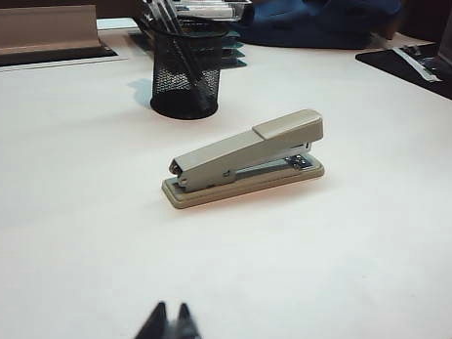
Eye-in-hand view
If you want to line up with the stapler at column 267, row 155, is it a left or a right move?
right
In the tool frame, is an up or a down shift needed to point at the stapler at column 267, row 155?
down
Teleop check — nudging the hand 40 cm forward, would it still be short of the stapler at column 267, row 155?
no
